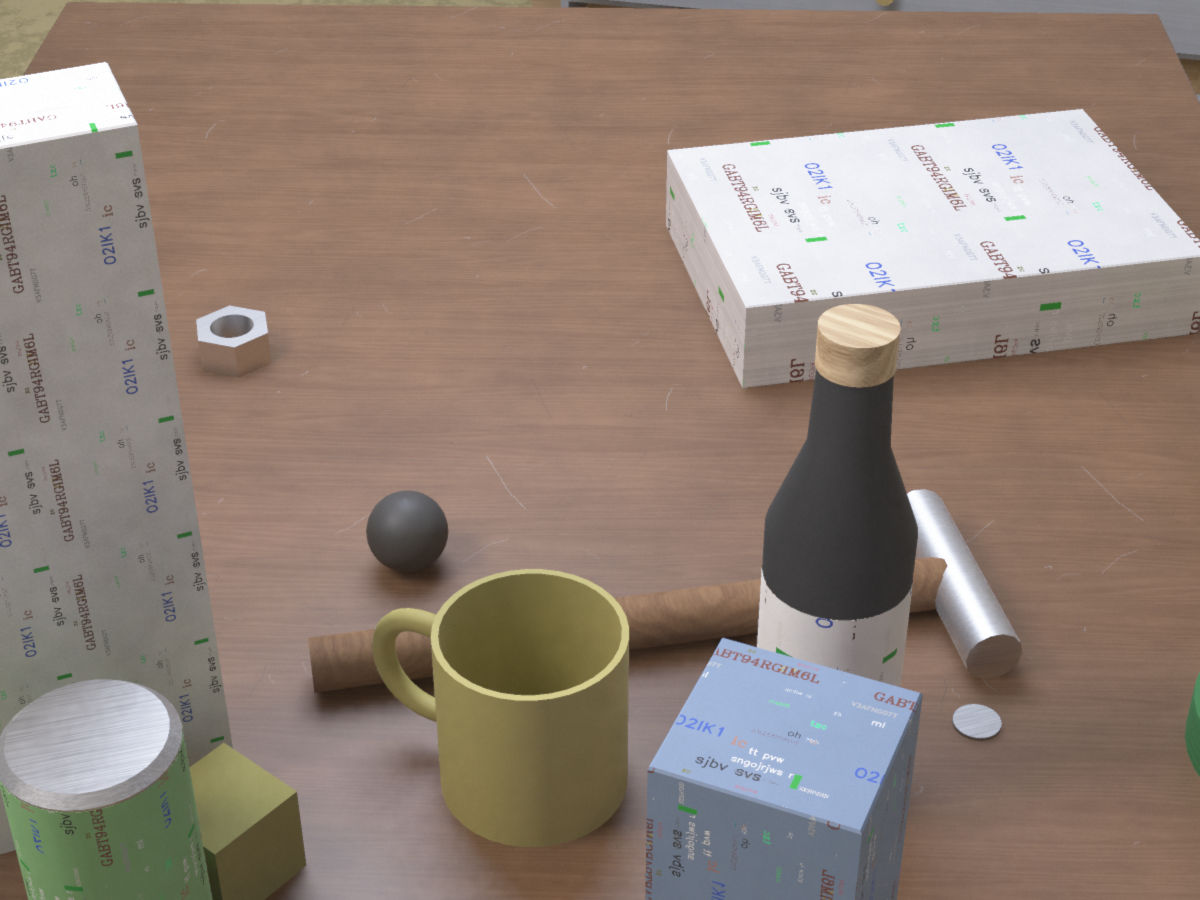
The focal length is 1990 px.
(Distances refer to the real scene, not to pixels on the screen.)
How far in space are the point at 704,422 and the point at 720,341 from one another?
80mm

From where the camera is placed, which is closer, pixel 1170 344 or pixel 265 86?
pixel 1170 344

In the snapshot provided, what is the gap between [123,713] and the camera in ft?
2.362

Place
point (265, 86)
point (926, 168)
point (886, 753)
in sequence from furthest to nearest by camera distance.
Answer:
point (265, 86), point (926, 168), point (886, 753)

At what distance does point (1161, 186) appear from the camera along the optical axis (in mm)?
1290

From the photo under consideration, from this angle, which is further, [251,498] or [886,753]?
[251,498]

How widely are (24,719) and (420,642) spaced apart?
0.724ft

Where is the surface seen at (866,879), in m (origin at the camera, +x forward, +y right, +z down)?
(0.603, 0.081, 0.130)

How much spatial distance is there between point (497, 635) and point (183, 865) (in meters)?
0.183

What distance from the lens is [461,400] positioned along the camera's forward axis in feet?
3.591

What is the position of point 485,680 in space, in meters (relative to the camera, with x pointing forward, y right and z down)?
(0.871, -0.050, 0.101)

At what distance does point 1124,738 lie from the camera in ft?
2.892

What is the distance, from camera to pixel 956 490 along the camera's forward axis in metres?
1.028

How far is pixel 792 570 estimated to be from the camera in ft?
2.516

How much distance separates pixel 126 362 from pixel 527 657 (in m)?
0.240

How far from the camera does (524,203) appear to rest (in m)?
1.273

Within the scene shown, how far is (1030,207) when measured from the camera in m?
1.159
